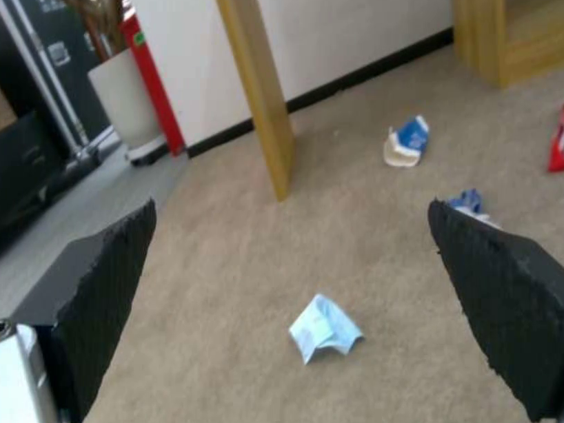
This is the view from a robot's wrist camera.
### How far back from the lens is the surface at 150,324? Measure in millimetres. Roughly is fine.
~814 mm

### So how far away from us is the surface at 198,229 in this picture? Measure in millimetres. Roughly is fine.
~1075 mm

### Is the surface at 101,158 farther from the camera than the surface at 236,50, or is it the other way around?
the surface at 101,158

### What is the depth value of the surface at 74,100? Measure in millimetres. Roughly is fine.
~2254 mm

### Does the surface at 213,291 sit beyond the 1000 mm mark from the camera? Return a boolean.
false

### Are the camera and the surface at 160,138 separated by more than 900 mm? Return a boolean.
true

